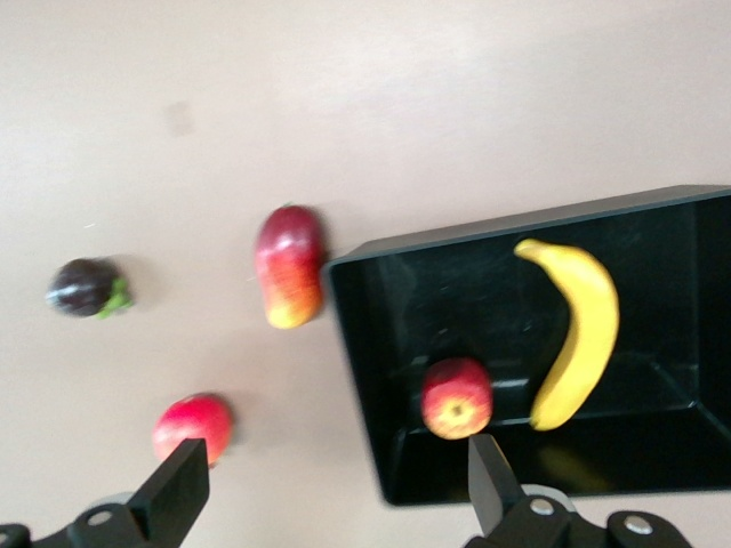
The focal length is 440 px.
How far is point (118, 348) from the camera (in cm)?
52.3
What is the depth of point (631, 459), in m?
0.399
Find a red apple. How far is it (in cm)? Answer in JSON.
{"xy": [201, 416], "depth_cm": 47.6}
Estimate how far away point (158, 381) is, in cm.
52.8
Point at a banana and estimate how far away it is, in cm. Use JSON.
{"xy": [575, 271], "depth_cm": 37.6}
